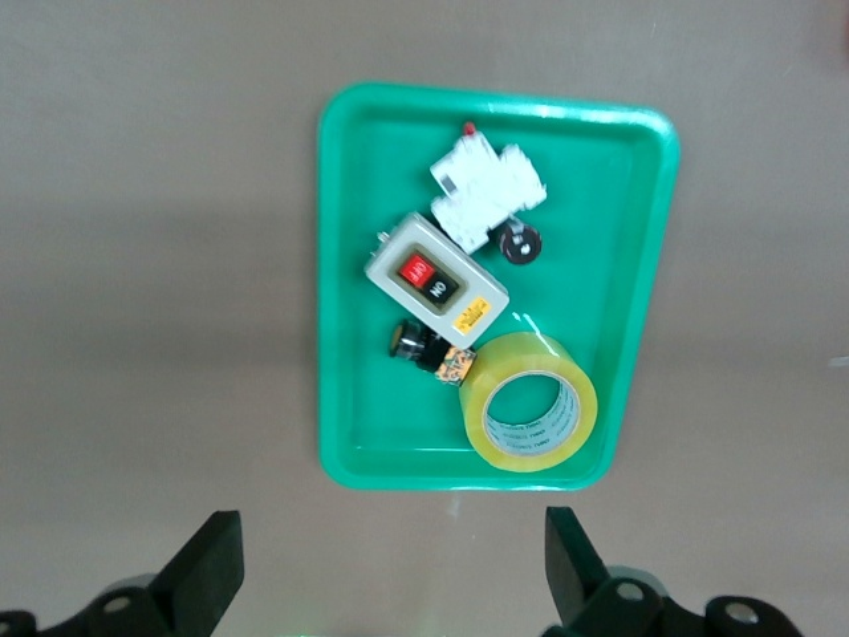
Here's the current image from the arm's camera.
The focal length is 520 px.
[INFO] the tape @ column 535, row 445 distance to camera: 45 cm.
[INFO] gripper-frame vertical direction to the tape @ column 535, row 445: Down.
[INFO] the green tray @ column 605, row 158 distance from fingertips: 34 cm.
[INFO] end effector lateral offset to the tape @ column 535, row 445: Right by 10 cm.
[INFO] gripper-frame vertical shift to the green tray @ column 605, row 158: Up by 17 cm.
